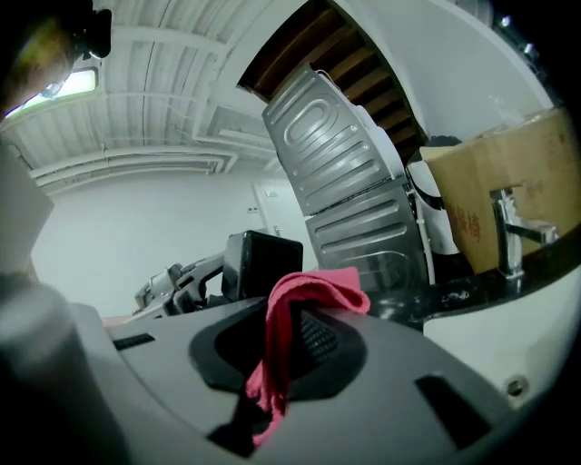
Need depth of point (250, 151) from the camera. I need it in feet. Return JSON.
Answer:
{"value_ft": 6.7}
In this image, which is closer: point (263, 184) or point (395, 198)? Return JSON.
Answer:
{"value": "point (395, 198)"}
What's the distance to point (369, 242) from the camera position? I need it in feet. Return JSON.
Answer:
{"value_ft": 1.7}
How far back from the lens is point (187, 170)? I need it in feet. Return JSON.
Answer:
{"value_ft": 5.8}
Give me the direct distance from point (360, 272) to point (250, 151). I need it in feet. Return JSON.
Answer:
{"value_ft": 7.5}
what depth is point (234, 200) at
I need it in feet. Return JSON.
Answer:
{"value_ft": 7.1}
